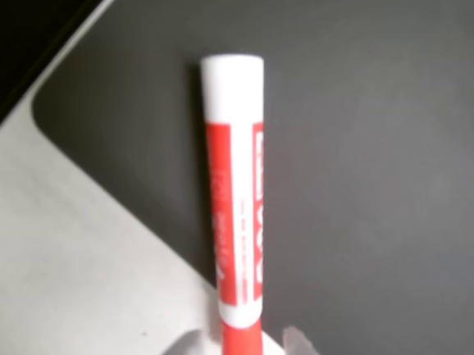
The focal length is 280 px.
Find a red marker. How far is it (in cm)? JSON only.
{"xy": [232, 76], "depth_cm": 7.2}
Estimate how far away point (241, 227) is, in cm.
8.5
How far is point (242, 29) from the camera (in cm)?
8.4
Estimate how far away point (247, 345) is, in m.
0.099
